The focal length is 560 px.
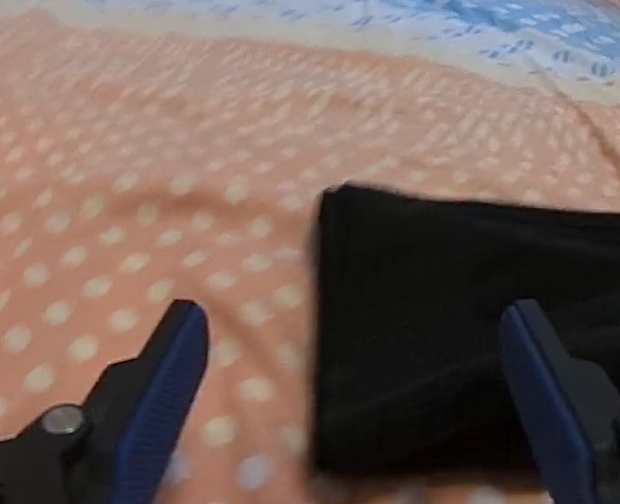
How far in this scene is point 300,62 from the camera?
1.454 feet

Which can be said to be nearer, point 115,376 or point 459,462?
point 115,376

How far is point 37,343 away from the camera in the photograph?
0.18 m

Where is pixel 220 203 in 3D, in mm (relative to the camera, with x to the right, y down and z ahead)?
(-41, -22, 252)

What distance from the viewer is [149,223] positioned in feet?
0.78

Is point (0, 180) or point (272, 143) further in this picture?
point (272, 143)

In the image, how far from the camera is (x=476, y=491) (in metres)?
0.16

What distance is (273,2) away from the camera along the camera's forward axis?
1.913 feet

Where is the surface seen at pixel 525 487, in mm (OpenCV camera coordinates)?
(68, 79, 161)

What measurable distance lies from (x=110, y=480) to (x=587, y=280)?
0.22 meters

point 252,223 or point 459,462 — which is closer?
point 459,462

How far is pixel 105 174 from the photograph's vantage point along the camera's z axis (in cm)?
25.8

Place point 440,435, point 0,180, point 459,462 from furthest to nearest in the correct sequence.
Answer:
point 0,180 → point 459,462 → point 440,435

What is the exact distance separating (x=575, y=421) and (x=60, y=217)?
0.22m

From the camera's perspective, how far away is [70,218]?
0.23 meters

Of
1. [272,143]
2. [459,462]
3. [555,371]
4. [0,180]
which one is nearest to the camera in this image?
[555,371]

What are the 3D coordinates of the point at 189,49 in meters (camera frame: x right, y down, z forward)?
(-0.103, -0.166, 0.434)

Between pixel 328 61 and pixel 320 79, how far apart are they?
43 mm

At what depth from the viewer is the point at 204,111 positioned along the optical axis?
337 millimetres

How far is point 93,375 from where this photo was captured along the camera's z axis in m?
0.18

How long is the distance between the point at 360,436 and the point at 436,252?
0.09 meters

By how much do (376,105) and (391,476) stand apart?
11.24 inches

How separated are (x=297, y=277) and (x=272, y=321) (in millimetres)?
28
